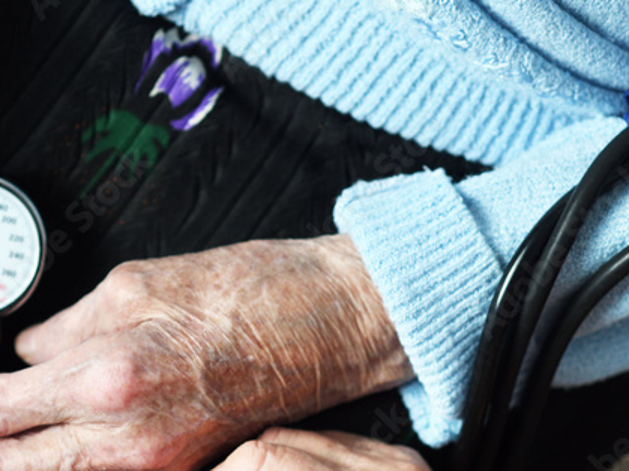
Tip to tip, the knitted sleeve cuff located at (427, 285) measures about 9 centimeters.
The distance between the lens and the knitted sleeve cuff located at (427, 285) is 41 centimeters.
